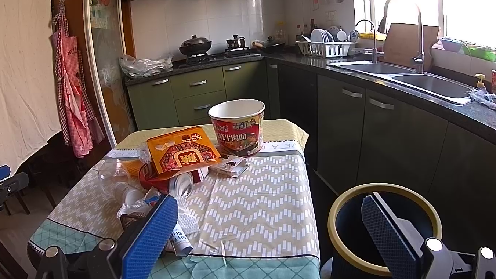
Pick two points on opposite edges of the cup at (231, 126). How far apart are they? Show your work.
Real size: about 11.4 cm
Edge pixels: (213, 126), (262, 128)
Size in pixels = sqrt((262 - 213)^2 + (128 - 126)^2) = 49 px
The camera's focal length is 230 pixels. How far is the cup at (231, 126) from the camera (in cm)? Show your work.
Distance = focal length * real size / size in pixels = 230 * 11.4 / 49 = 53.5 cm
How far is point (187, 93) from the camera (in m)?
1.90
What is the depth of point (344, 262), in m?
0.31
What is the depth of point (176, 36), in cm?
210.8
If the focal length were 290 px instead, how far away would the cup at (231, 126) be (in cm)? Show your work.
Distance = focal length * real size / size in pixels = 290 * 11.4 / 49 = 67.5 cm
